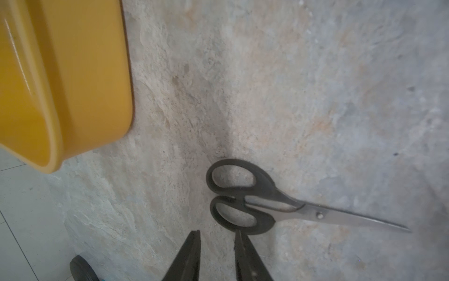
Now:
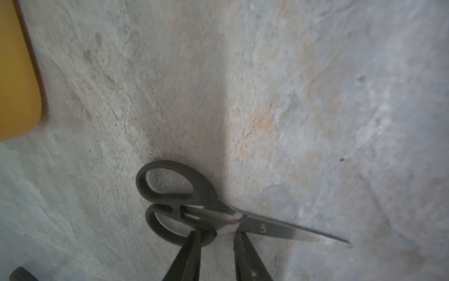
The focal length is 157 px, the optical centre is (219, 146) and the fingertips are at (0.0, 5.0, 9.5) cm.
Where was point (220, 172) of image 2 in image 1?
[279, 167]
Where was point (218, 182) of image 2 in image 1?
[277, 176]
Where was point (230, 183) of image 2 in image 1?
[289, 176]
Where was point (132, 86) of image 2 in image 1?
[209, 100]
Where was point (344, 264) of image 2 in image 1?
[400, 252]
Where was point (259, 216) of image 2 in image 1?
[316, 206]
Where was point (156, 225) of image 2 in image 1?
[217, 215]
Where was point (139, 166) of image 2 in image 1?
[207, 164]
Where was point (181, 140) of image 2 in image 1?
[247, 141]
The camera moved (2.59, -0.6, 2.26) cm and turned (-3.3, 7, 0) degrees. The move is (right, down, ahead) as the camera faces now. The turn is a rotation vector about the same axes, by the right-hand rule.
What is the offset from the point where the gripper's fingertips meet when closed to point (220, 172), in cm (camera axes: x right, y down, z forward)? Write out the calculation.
Match in image 1: (279, 167)
Lens distortion: small
Corrected for the turn = (279, 167) rotated by (3.3, -7, 0) degrees = (258, 157)
Disparity in x = 258 − 220 = 38 px
Pixels from centre = 258 − 219 = 39 px
Depth = (focal length × move right − pixels from centre × move ahead) ÷ disparity = (157 × 2.59 − 39 × 2.26) ÷ 38 = (406.63 − 88.14) ÷ 38 = 318.49 ÷ 38 = 8.4 cm
Right of the camera = (x − centre x) × depth ÷ focal length = (220 − 219) × 8.4 ÷ 157 = 0.1 cm
Down from the camera = (y − centre y) × depth ÷ focal length = (172 − 146) × 8.4 ÷ 157 = 1.4 cm
Offset = (right, down, depth) − fingertips = (0.1, 1.4, 8.4) − (0.0, 5.0, 9.5) = (0.1, -3.6, -1.1) cm
Between the fingers? no
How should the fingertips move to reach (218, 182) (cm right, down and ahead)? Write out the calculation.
Match in image 1: (277, 176)
Lens distortion: small
Corrected for the turn = (277, 176) rotated by (3.3, -7, 0) degrees = (256, 166)
Disparity in x = 256 − 218 = 38 px
Pixels from centre = 256 − 219 = 37 px
Depth = (focal length × move right − pixels from centre × move ahead) ÷ disparity = (157 × 2.59 − 37 × 2.26) ÷ 38 = (406.63 − 83.62) ÷ 38 = 323.01 ÷ 38 = 8.5 cm
Right of the camera ≈ 0.0 cm
Down from the camera ≈ 1.8 cm
Offset = (right, down, depth) − fingertips = (0.0, 1.8, 8.5) − (0.0, 5.0, 9.5) = (0.0, -3.2, -1.0) cm
Between the fingers? no
